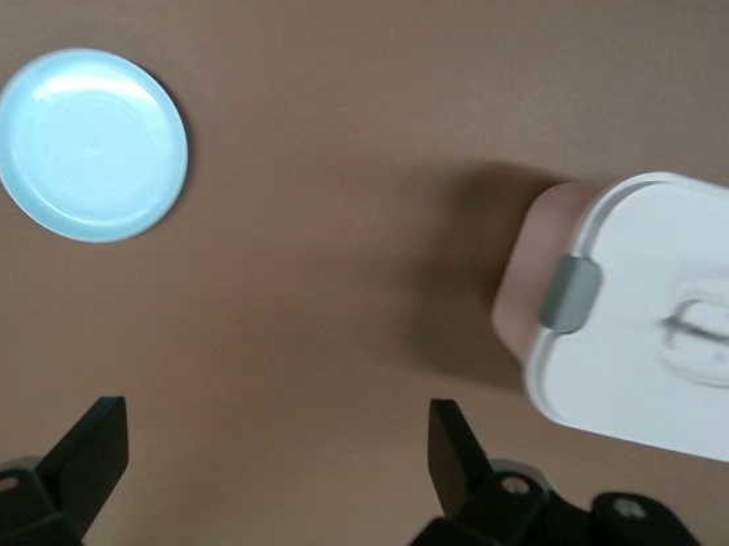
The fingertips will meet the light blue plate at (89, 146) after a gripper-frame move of 0.211 meters left, 0.120 meters up and 0.357 meters forward.
